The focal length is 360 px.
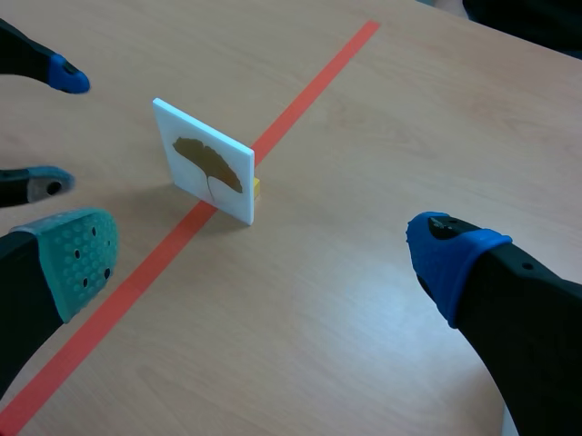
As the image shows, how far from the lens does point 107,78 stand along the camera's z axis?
0.426 meters

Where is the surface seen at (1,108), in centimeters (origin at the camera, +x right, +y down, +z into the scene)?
(-33.1, -12.1, 39.3)

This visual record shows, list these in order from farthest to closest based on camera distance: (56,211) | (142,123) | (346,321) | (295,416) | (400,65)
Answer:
1. (400,65)
2. (142,123)
3. (56,211)
4. (346,321)
5. (295,416)

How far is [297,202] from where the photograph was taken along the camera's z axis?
354mm

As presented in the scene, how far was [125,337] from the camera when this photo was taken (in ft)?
0.919

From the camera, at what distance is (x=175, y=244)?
323 millimetres

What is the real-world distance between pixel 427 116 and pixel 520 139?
11.1 cm

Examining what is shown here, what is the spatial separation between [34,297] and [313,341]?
236 millimetres

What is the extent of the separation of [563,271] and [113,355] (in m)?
0.406

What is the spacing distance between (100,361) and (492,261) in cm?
29.1

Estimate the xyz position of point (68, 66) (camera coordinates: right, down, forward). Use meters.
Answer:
(-0.180, -0.118, 0.277)

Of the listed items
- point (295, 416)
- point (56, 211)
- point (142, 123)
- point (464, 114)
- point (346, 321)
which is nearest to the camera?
point (295, 416)

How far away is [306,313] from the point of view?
30.0cm

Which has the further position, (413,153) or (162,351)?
(413,153)

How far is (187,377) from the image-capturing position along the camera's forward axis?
270 millimetres

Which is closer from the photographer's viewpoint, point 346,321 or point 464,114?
point 346,321

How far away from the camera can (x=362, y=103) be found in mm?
429

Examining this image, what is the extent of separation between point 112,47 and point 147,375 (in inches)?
16.07

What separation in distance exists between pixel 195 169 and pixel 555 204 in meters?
0.369

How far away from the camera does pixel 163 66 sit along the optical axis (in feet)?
1.448

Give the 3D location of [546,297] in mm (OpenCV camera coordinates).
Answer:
(47, 15, 66)

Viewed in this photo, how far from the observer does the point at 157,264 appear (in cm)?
31.2
